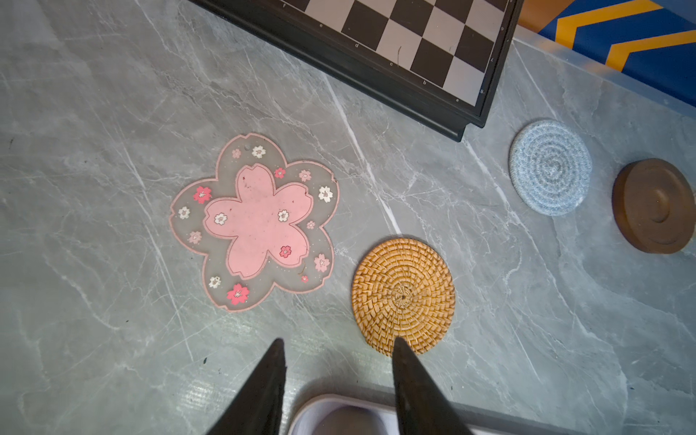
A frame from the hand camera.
<question>What's the front-to-back distance from point (299, 308) to point (565, 300), relative to the camera?
A: 83 mm
B: 311 mm
C: 161 mm
D: 43 mm</question>
<answer>D</answer>
<question>Estimate depth: the pink flower at (255, 223).
A: 119 mm
B: 231 mm
C: 449 mm
D: 61 mm</question>
<answer>B</answer>
<question>In terms of distance from the camera, does point (175, 418) exceed point (265, 30)?
A: No
B: Yes</question>
<answer>A</answer>
<question>Calculate the distance from point (300, 347) to the pink flower at (255, 223).
A: 117 mm
B: 217 mm
C: 62 mm
D: 33 mm</question>
<answer>A</answer>
<question>For this image, determine the depth of point (300, 347).
A: 149 mm
B: 228 mm</question>
<answer>B</answer>
